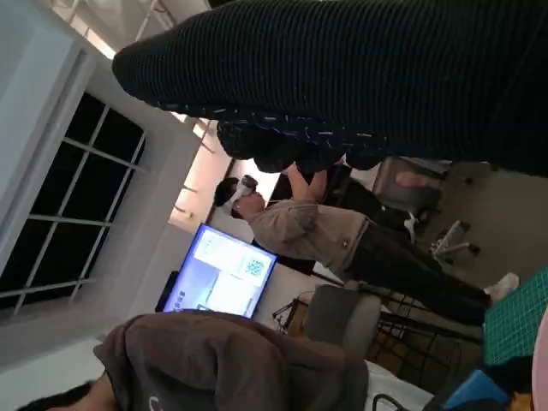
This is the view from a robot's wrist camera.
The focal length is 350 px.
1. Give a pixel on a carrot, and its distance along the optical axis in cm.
The camera can't see the carrot from here.
